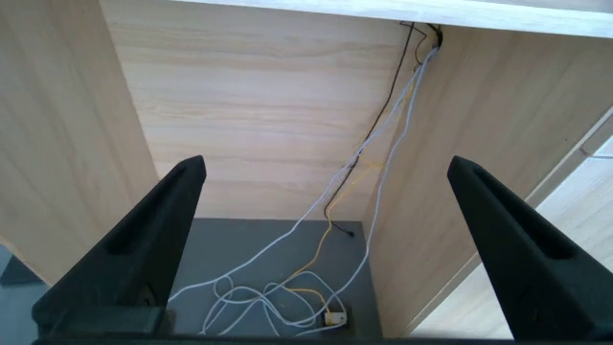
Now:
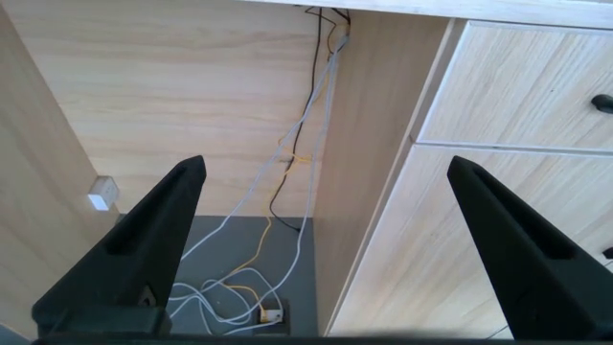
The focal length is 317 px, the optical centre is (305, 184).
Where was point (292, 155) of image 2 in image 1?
[355, 161]
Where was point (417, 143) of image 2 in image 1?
[595, 156]
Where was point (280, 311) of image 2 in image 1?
[343, 314]
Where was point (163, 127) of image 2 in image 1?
[234, 133]
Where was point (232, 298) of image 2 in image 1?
[295, 301]
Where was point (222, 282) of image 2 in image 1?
[284, 285]
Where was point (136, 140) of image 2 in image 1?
[204, 145]
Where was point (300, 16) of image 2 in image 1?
[391, 28]
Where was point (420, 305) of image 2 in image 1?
hidden
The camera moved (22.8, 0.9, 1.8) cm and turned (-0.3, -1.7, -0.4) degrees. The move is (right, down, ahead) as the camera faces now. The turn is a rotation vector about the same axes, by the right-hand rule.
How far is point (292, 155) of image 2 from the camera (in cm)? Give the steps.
Same point in image 1: (355, 161)
Lens distortion: small
With the camera's turn undone = (355, 161) rotated by (0.3, 1.7, 0.4) degrees = (365, 160)
Shift in x = 365 - 292 = 73 px
Pixels from centre = 365 - 305 = 60 px
Depth = (focal length * move right - pixels from centre * move ahead) / shift = (317 * 22.8 - 60 * 1.8) / 73 = (7227.6 - 108) / 73 = 7119.6 / 73 = 97.5 cm
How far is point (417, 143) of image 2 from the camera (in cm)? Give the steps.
Same point in image 1: (595, 156)
Lens distortion: small
With the camera's turn undone = (595, 156) rotated by (0.3, 1.7, 0.4) degrees = (613, 156)
Shift in x = 613 - 417 = 196 px
Pixels from centre = 613 - 305 = 308 px
Depth = (focal length * move right - pixels from centre * move ahead) / shift = (317 * 22.8 - 308 * 1.8) / 196 = (7227.6 - 554.4) / 196 = 6673.2 / 196 = 34.0 cm
